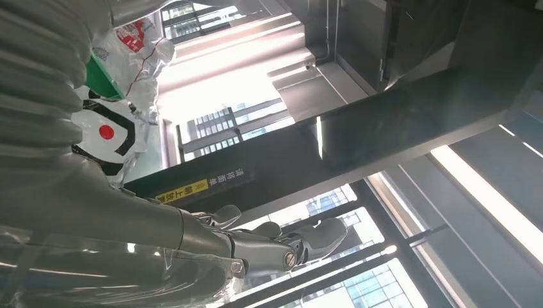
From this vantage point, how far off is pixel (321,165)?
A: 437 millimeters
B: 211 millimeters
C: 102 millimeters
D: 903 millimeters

A: 437 millimeters

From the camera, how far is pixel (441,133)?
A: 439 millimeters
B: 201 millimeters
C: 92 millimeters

A: 439 millimeters

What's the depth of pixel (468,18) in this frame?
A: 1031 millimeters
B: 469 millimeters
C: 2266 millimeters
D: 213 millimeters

B: 469 millimeters

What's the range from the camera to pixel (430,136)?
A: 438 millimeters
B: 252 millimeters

A: 438 millimeters

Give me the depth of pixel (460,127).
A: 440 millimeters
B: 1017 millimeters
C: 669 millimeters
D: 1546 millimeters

A: 440 millimeters

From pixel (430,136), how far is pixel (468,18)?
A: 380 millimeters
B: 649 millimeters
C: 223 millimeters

C: 223 millimeters

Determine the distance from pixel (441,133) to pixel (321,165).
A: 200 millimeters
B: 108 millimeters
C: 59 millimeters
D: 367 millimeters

A: 200 millimeters

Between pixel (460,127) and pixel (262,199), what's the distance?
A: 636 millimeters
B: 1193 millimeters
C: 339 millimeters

C: 339 millimeters

